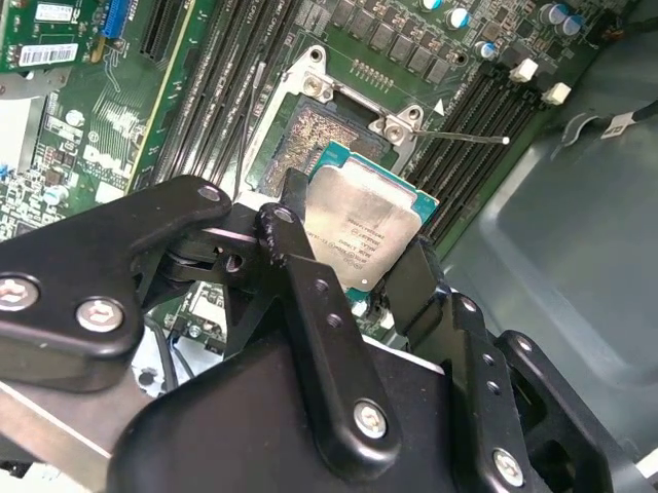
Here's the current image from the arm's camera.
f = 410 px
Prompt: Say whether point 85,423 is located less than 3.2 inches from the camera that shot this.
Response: yes

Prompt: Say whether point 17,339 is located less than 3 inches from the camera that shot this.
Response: yes

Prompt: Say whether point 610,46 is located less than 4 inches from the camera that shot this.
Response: no

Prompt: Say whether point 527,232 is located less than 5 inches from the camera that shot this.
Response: no

